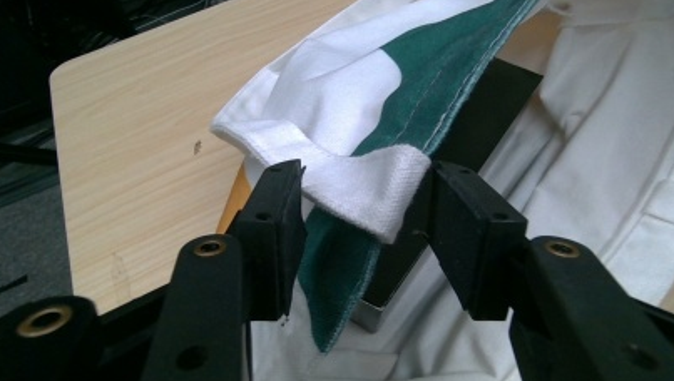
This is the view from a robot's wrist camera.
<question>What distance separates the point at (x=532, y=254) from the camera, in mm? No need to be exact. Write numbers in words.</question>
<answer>sixty-nine millimetres</answer>
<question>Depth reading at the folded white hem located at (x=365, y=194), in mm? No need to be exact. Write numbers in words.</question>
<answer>one hundred three millimetres</answer>
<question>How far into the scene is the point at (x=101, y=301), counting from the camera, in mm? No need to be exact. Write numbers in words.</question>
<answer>two hundred thirty-five millimetres</answer>
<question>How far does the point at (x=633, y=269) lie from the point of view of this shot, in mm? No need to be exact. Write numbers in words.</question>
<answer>one hundred seventy-nine millimetres</answer>
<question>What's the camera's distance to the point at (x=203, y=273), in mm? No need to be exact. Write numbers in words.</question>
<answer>sixty-five millimetres</answer>
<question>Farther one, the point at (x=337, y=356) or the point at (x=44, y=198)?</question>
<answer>the point at (x=44, y=198)</answer>
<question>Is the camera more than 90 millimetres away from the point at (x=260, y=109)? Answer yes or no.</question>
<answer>yes</answer>
